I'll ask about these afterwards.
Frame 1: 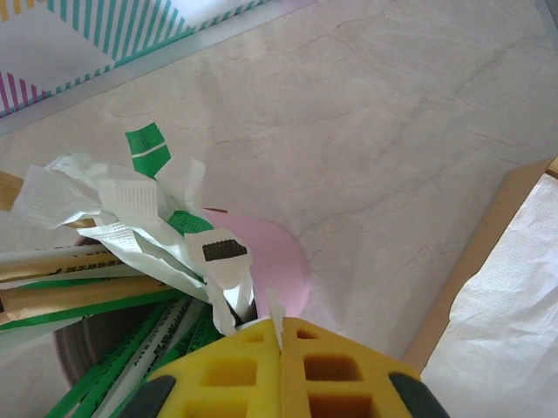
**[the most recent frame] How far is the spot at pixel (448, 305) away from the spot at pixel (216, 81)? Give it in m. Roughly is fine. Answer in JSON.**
{"answer_m": 0.27}

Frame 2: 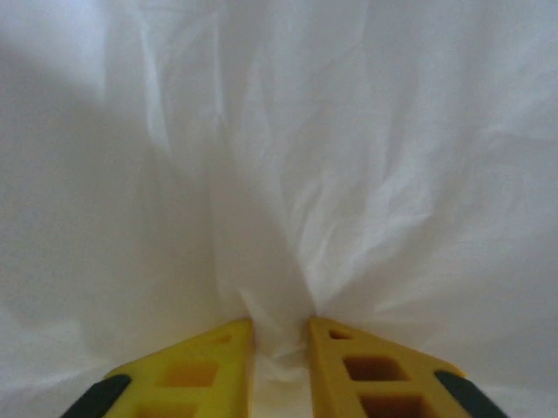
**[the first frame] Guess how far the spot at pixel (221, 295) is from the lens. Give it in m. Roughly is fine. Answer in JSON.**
{"answer_m": 0.09}

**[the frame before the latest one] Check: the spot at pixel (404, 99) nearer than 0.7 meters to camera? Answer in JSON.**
{"answer": true}

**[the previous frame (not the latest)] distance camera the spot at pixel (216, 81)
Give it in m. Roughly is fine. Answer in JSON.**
{"answer_m": 0.32}

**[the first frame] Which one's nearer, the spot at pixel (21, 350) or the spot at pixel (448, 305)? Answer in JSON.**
{"answer": "spot at pixel (448, 305)"}

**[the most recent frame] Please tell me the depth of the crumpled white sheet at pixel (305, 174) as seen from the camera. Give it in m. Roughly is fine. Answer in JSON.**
{"answer_m": 0.08}

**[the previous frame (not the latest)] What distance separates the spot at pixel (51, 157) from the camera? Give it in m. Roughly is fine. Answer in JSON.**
{"answer_m": 0.35}

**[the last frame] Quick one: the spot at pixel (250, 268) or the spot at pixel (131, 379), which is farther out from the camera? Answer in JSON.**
{"answer": "spot at pixel (250, 268)"}

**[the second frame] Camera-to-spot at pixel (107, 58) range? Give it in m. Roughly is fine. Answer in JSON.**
{"answer_m": 0.07}

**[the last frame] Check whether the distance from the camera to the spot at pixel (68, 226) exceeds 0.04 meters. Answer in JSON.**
{"answer": true}

